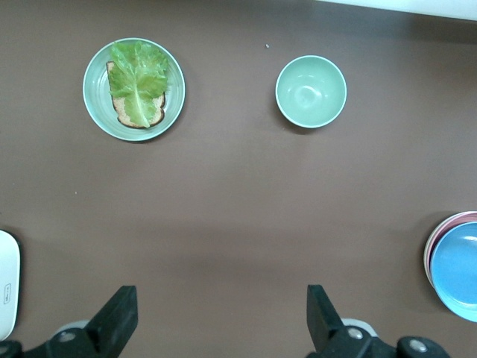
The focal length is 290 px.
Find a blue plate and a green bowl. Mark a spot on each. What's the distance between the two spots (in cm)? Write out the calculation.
Blue plate: at (459, 268), depth ≈ 59.3 cm
Green bowl: at (311, 91), depth ≈ 57.2 cm
Difference across the image ≈ 47.7 cm
Depth difference = 59.3 − 57.2 = 2.1 cm
Straight-line distance = √(difference across the image² + depth difference²) = √(47.7² + 2.1²) = 47.7 cm
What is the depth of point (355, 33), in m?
0.585
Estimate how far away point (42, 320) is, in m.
0.605
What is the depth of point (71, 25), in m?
0.576
